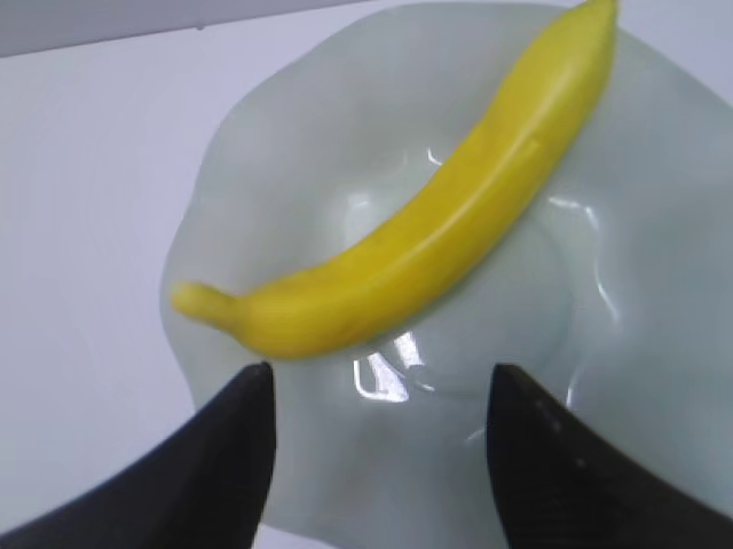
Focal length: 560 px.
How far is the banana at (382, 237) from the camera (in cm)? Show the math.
Real span ≈ 16.4 cm
Edge pixels: (238, 340), (606, 80)
Apparent span = √((606 − 238)² + (340 − 80)²) = 451 px
Distance from the camera = focal length × real span / apparent span = 560 × 16.4 / 451 = 20.4 cm
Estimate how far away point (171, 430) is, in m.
0.247
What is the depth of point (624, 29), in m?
0.266
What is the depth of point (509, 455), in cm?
10.3
